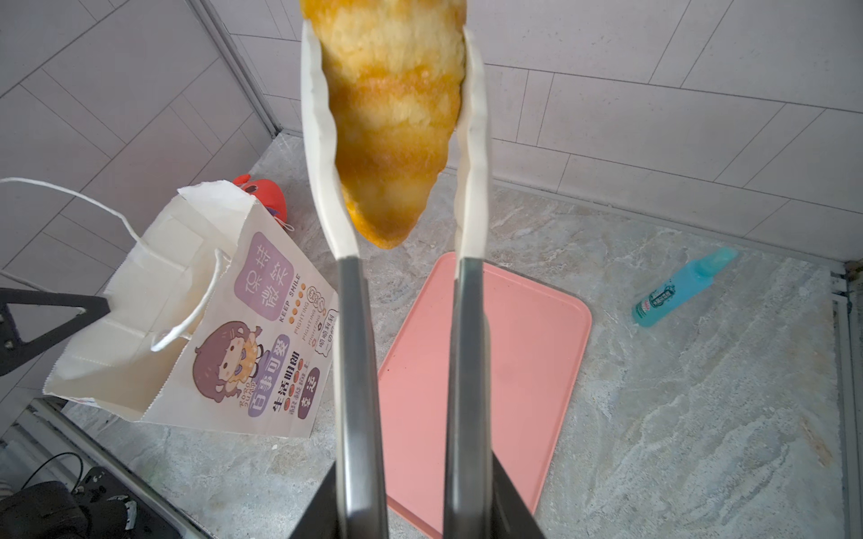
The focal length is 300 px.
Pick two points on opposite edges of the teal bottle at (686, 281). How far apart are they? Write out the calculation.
True size ≈ 16.2 cm
Endpoints: (634, 318), (734, 249)
Apparent size = √((734 − 634)² + (318 − 249)²) = 121 px
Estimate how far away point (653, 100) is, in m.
0.42
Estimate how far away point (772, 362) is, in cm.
42.5
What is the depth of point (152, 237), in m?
0.33
